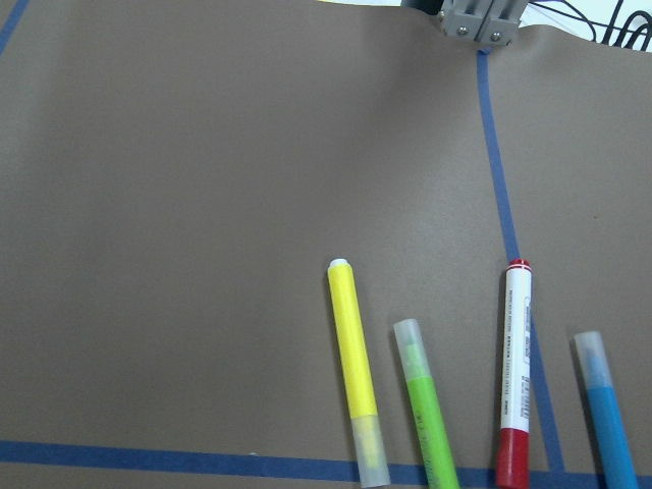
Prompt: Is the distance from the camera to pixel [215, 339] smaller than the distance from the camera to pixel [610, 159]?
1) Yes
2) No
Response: 1

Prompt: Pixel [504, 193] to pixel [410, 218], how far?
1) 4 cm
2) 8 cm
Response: 2

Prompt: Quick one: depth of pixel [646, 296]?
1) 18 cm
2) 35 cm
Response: 2

